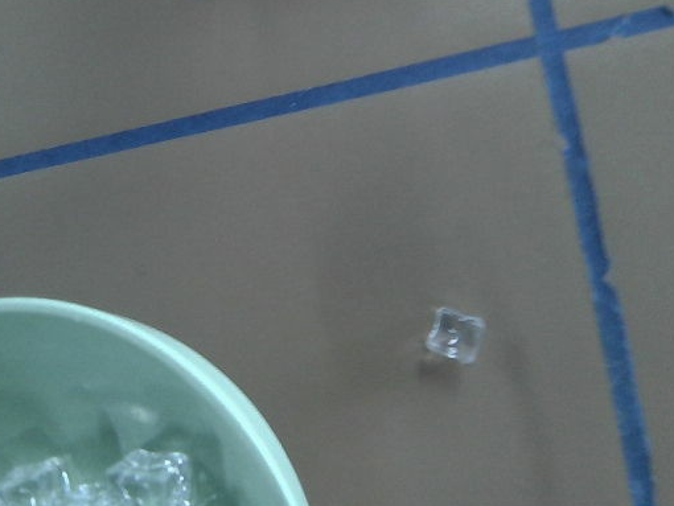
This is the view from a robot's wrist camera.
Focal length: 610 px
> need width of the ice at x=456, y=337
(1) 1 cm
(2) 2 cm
2
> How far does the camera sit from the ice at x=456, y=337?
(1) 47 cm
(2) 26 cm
2
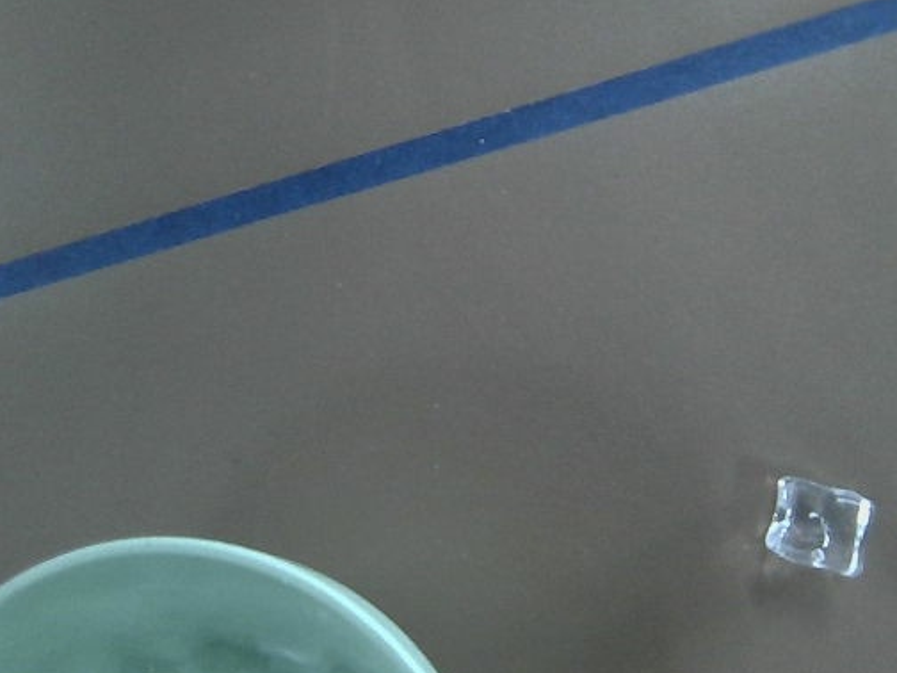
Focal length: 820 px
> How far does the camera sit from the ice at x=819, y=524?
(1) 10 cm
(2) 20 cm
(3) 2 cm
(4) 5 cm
2
